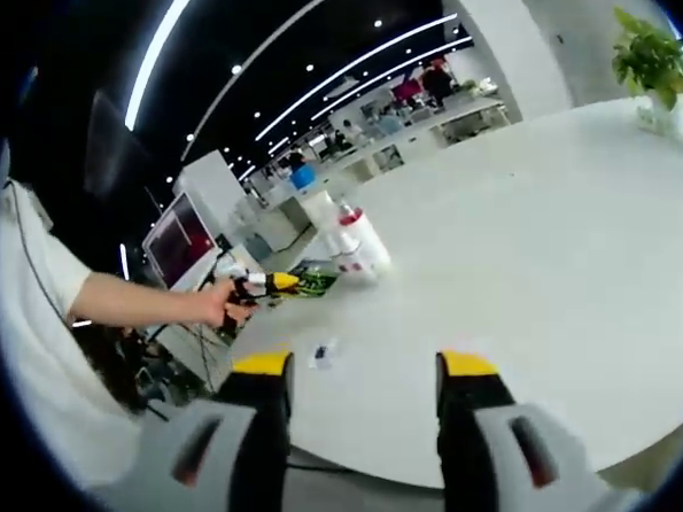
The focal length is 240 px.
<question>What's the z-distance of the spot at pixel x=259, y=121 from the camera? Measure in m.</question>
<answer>4.333 m or so.</answer>
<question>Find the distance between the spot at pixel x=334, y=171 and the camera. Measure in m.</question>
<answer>Roughly 2.982 m from the viewpoint.</answer>
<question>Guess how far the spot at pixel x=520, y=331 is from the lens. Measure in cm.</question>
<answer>It's about 19.4 cm away.</answer>
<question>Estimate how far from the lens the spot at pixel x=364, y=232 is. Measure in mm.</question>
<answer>Somewhere near 407 mm.</answer>
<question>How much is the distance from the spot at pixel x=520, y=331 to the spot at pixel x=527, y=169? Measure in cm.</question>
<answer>I'd say 44.7 cm.</answer>
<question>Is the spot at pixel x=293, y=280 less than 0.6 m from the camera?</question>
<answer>yes</answer>
